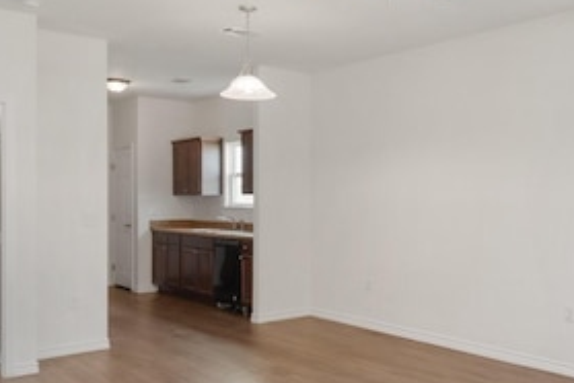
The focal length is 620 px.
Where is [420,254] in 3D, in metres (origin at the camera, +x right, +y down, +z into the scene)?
(1.33, 0.62, 5.94)

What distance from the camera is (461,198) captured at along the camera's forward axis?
551 centimetres

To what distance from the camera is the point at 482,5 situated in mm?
4575

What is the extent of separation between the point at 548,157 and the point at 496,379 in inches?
71.2

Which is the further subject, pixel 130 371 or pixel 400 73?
pixel 400 73

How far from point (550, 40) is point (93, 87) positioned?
400 cm

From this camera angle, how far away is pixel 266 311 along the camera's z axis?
7.06m

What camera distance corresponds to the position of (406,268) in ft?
20.0

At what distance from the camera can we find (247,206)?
8.92m

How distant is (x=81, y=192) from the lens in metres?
5.89

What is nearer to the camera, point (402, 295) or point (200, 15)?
point (200, 15)

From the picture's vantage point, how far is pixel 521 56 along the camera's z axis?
497cm

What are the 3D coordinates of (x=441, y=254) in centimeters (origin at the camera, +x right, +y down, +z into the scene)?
(148, 60, 571)

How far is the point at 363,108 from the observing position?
22.0ft

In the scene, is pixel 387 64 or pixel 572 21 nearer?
pixel 572 21

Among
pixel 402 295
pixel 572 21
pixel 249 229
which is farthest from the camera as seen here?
pixel 249 229

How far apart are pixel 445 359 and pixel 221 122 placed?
5328mm

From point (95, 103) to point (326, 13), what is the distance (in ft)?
7.64

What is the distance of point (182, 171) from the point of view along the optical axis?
9452 millimetres

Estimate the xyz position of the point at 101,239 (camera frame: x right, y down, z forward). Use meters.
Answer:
(-1.63, 0.45, 5.96)

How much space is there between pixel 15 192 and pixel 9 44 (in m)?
1.13

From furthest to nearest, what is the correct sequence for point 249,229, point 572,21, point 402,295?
point 249,229, point 402,295, point 572,21

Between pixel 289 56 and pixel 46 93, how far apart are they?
230 cm
